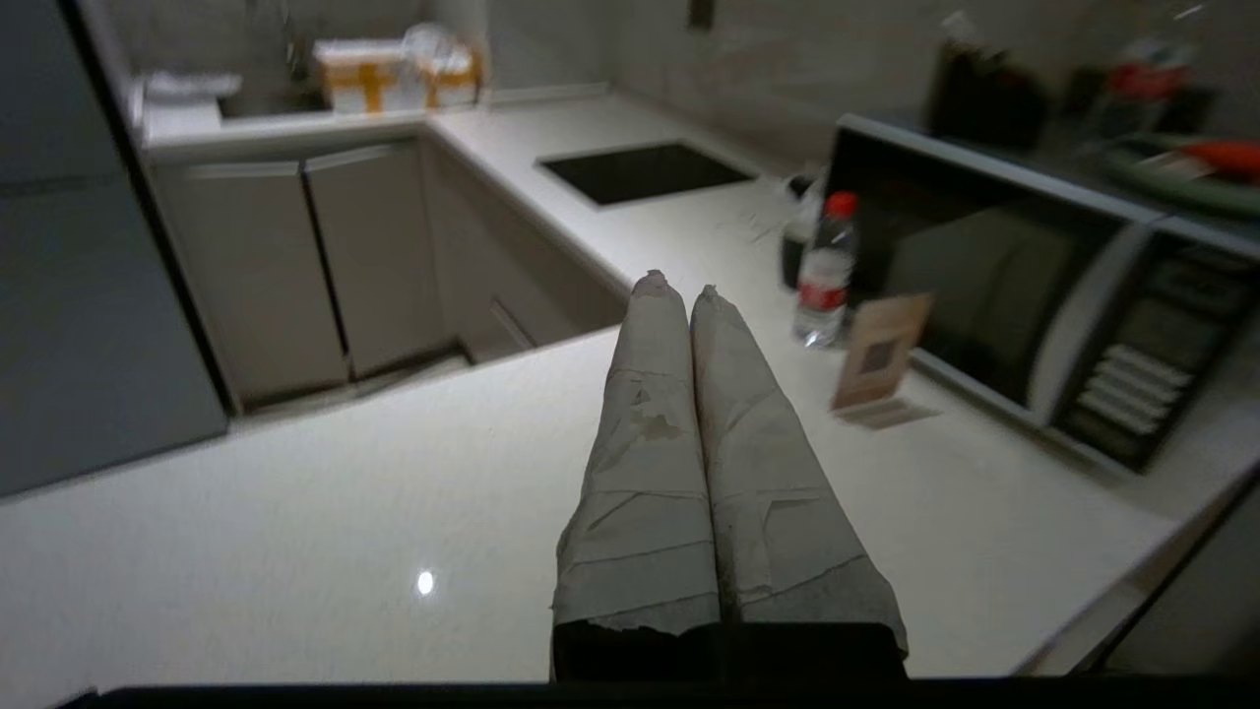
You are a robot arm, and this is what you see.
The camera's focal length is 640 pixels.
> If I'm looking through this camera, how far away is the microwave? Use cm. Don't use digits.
sixty-four centimetres
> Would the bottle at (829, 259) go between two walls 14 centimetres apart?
yes
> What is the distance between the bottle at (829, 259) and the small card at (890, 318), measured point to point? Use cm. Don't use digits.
thirteen centimetres
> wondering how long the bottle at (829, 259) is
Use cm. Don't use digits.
twenty-one centimetres
